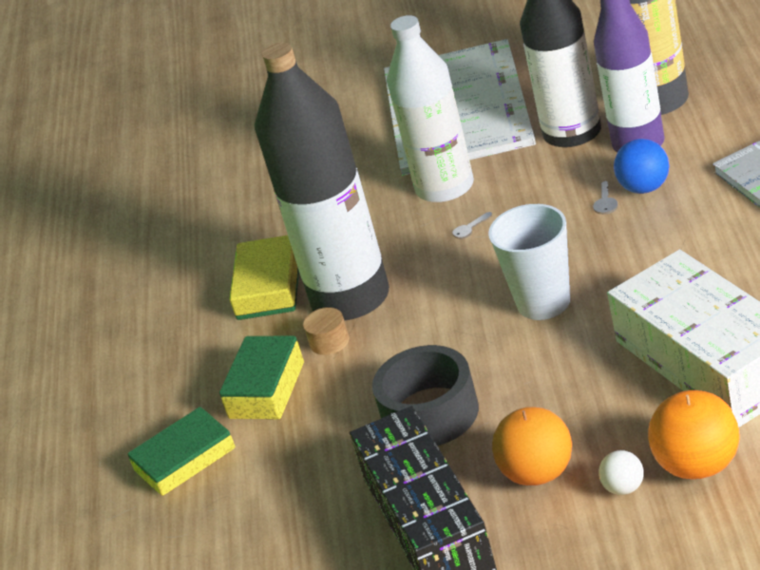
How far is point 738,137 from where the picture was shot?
2.093 meters

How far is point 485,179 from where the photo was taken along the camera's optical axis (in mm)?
2139

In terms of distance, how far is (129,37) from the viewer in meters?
2.598

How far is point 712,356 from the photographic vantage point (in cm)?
172.2

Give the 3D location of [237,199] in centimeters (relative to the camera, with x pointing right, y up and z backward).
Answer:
(-16.9, 10.1, -222.0)

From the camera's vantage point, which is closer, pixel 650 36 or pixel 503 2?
pixel 650 36

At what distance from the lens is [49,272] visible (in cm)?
218.8

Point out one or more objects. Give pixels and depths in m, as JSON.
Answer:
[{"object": "sponge", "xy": [180, 450], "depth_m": 1.848}, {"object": "box", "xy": [421, 495], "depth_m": 1.664}]

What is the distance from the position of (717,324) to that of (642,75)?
0.397 meters

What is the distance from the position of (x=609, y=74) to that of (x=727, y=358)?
0.453 metres

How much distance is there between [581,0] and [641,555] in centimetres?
97.3

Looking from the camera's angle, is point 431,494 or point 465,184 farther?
point 465,184

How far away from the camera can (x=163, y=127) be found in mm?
2387

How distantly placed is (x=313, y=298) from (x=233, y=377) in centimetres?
14.6

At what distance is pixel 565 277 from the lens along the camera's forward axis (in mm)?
1902

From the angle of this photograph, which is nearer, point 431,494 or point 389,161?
point 431,494

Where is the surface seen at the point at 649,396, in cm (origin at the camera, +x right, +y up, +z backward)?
(25.7, -10.7, -179.5)

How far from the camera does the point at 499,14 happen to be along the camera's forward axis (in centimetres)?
242.2
